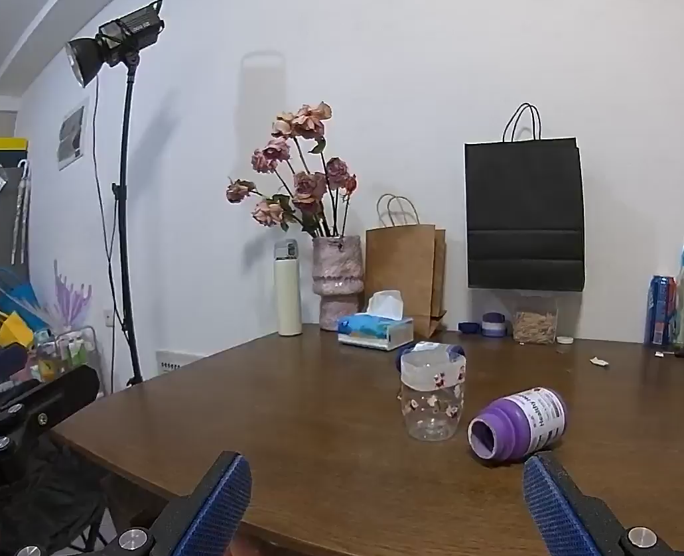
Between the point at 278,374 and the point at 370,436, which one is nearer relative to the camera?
the point at 370,436

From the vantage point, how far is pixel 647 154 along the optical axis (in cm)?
74.7

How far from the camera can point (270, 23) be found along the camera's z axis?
3.954ft

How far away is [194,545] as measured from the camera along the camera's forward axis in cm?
7.2

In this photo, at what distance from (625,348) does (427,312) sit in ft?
1.55

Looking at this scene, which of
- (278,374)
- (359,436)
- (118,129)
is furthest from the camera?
(118,129)

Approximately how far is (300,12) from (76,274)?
5.544 ft

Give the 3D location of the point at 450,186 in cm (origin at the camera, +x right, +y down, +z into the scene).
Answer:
(26.6, -23.6, 98.8)

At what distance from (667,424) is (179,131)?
1.66 metres

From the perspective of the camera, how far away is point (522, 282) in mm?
803

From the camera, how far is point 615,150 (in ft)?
2.58

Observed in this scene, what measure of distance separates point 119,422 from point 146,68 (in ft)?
5.37

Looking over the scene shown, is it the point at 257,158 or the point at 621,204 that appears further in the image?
the point at 257,158

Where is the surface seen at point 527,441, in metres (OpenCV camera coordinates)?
(0.175, 0.152, 0.335)

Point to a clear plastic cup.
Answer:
[432,397]

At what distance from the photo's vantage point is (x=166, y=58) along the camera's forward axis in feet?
4.75

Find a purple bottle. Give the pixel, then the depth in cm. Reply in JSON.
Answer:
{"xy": [520, 424], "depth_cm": 33.7}

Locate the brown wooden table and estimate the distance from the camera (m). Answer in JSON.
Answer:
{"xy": [341, 437], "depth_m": 0.441}

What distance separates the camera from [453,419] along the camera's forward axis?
418 millimetres

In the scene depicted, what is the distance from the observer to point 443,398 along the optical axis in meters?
0.41
